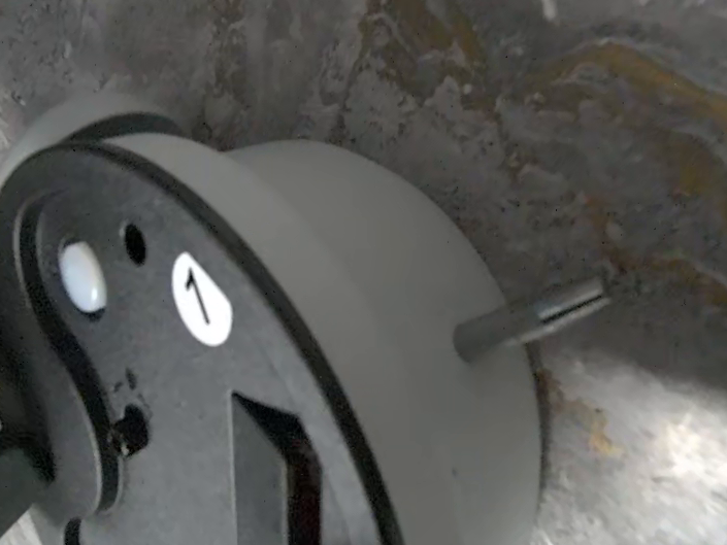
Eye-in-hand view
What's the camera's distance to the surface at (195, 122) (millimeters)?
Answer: The depth is 170 millimeters.
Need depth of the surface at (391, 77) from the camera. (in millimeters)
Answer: Close to 129 millimeters.
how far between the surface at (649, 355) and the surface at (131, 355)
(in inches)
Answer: ~3.4 inches
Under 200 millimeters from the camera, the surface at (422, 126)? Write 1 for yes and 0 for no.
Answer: 1
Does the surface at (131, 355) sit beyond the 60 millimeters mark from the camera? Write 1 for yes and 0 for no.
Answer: 1
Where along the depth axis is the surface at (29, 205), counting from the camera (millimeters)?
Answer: Around 121 millimeters.
